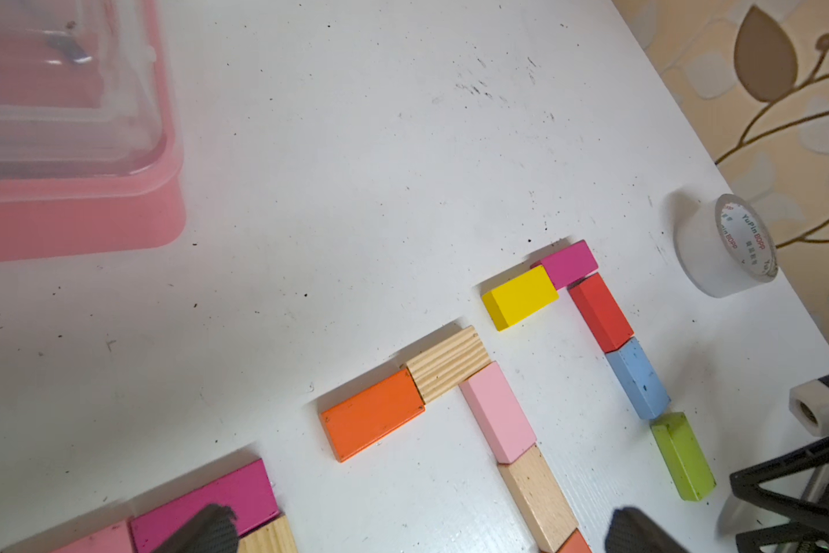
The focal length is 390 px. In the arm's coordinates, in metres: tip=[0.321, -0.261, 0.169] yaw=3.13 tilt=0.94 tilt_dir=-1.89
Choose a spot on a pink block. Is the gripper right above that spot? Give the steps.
Pink block: at (504, 426)
Where the gripper would land: (323, 502)
Offset right in the picture ≈ 0.115 m
Offset up in the picture ≈ 0.043 m
Picture right, in the arm's axes = (cos(yaw), sin(yaw)) = (cos(3.13), sin(3.13)) = (-1.000, 0.012)
Picture up, in the arm's axes = (-sin(yaw), cos(yaw)) = (-0.012, -1.000)
Move = offset right * picture right + offset up * picture up = 0.115 * (-1.000, 0.012) + 0.043 * (-0.012, -1.000) = (-0.116, -0.042) m
New position = tip + move = (0.321, -0.261) + (-0.116, -0.042) = (0.205, -0.303) m
Distance to move = sqrt((-0.116)^2 + (-0.042)^2) = 0.123 m
Lined up (within 0.02 m)? 0.123 >= 0.02, so no
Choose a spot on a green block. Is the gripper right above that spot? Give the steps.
Green block: at (675, 438)
Where the gripper would land: (323, 502)
Offset right in the picture ≈ 0.285 m
Offset up in the picture ≈ 0.042 m
Picture right, in the arm's axes = (cos(yaw), sin(yaw)) = (cos(3.13), sin(3.13)) = (-1.000, 0.012)
Picture up, in the arm's axes = (-sin(yaw), cos(yaw)) = (-0.012, -1.000)
Move = offset right * picture right + offset up * picture up = 0.285 * (-1.000, 0.012) + 0.042 * (-0.012, -1.000) = (-0.286, -0.039) m
New position = tip + move = (0.321, -0.261) + (-0.286, -0.039) = (0.035, -0.300) m
Distance to move = sqrt((-0.286)^2 + (-0.039)^2) = 0.289 m
Lined up (within 0.02 m)? 0.289 >= 0.02, so no
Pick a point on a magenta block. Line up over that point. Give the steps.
Magenta block: at (238, 491)
Where the gripper would land: (323, 502)
Offset right in the picture ≈ -0.045 m
Offset up in the picture ≈ 0.005 m
Picture right, in the arm's axes = (cos(yaw), sin(yaw)) = (cos(3.13), sin(3.13)) = (-1.000, 0.012)
Picture up, in the arm's axes = (-sin(yaw), cos(yaw)) = (-0.012, -1.000)
Move = offset right * picture right + offset up * picture up = -0.045 * (-1.000, 0.012) + 0.005 * (-0.012, -1.000) = (0.045, -0.006) m
New position = tip + move = (0.321, -0.261) + (0.045, -0.006) = (0.366, -0.267) m
Distance to move = sqrt(0.045^2 + (-0.006)^2) = 0.045 m
Lined up before the move (within 0.02 m)? 0.045 >= 0.02, so no
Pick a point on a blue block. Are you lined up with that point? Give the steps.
Blue block: at (628, 360)
Where the gripper would land: (323, 502)
Offset right in the picture ≈ 0.243 m
Offset up in the picture ≈ 0.099 m
Picture right, in the arm's axes = (cos(yaw), sin(yaw)) = (cos(3.13), sin(3.13)) = (-1.000, 0.012)
Picture up, in the arm's axes = (-sin(yaw), cos(yaw)) = (-0.012, -1.000)
Move = offset right * picture right + offset up * picture up = 0.243 * (-1.000, 0.012) + 0.099 * (-0.012, -1.000) = (-0.244, -0.096) m
New position = tip + move = (0.321, -0.261) + (-0.244, -0.096) = (0.077, -0.357) m
Distance to move = sqrt((-0.244)^2 + (-0.096)^2) = 0.262 m
Lined up (within 0.02 m)? 0.262 >= 0.02, so no
